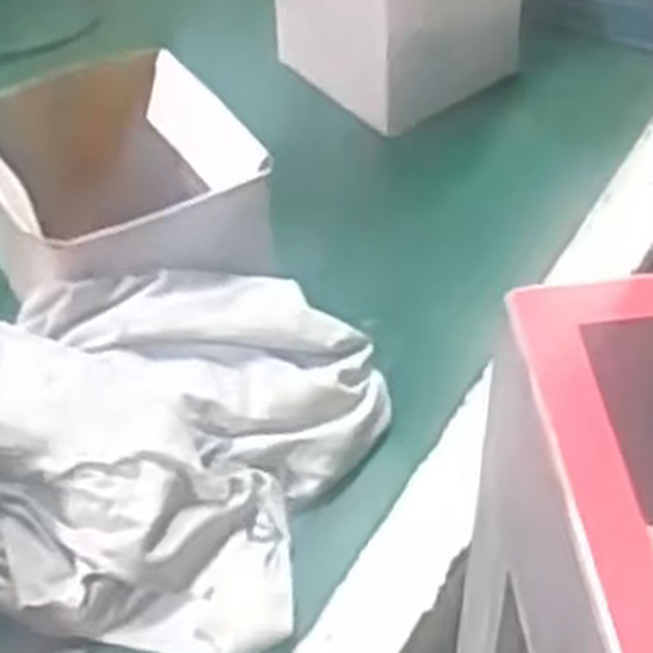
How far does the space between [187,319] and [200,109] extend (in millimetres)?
130

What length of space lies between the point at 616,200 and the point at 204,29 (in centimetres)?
34.0

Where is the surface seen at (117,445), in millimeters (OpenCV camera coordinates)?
(-100, 57, 657)

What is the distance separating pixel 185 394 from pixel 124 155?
16.7 cm

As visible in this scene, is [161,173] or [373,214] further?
[373,214]

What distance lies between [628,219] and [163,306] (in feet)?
1.04

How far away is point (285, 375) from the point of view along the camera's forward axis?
0.71 meters

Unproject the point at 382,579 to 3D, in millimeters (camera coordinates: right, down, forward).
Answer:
(28, 126, 662)

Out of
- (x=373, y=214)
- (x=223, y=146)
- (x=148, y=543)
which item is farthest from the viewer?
(x=373, y=214)

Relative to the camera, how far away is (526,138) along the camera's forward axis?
944 mm

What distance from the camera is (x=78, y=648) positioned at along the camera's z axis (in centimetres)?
64.9

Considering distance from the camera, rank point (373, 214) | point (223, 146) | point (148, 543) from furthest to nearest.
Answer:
point (373, 214) > point (223, 146) > point (148, 543)

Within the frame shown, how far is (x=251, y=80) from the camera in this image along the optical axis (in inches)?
37.52

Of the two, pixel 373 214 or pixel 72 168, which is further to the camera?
pixel 373 214

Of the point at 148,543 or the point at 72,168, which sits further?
the point at 72,168

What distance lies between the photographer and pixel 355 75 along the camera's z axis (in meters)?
0.91

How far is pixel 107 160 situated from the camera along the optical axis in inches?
30.02

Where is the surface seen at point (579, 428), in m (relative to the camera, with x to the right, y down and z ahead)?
(0.067, 0.027, 0.346)

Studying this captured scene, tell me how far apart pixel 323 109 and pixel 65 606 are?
43.2 centimetres

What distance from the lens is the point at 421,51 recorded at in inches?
34.93

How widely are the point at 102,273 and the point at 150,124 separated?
0.409ft

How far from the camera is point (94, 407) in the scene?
0.66 m

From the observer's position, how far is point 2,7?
3.451ft
